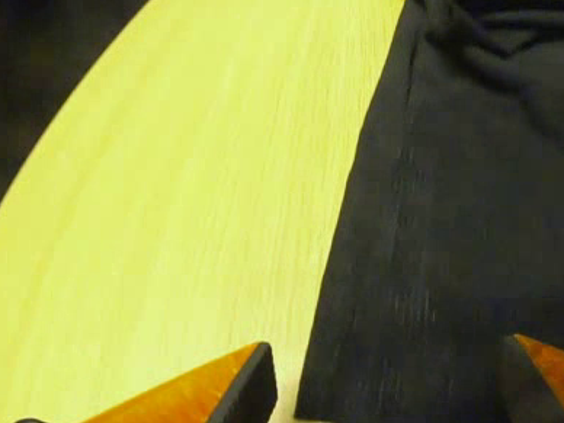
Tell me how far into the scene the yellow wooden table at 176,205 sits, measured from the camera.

approx. 0.243 m

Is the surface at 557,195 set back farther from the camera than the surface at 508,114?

no

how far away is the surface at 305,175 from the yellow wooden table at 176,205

approx. 0.072 m

